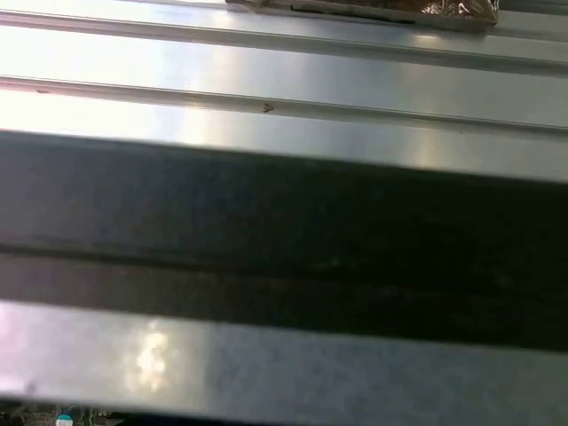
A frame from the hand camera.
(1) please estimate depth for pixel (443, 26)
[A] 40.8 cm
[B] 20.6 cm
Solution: B
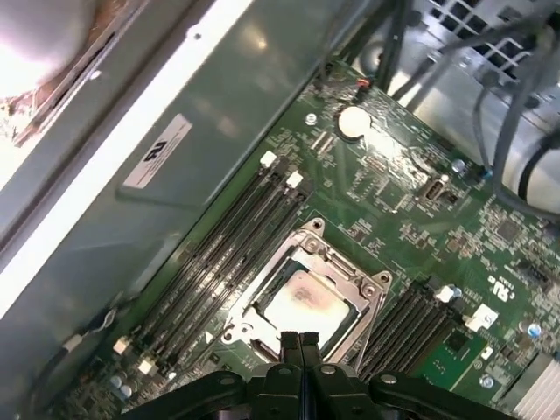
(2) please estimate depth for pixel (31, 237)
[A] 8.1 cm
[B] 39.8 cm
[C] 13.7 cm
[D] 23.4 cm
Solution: A
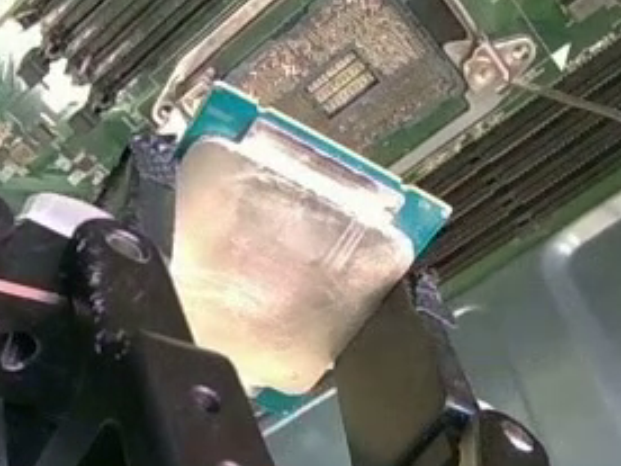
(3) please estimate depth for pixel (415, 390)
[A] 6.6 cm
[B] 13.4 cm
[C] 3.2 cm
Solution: B
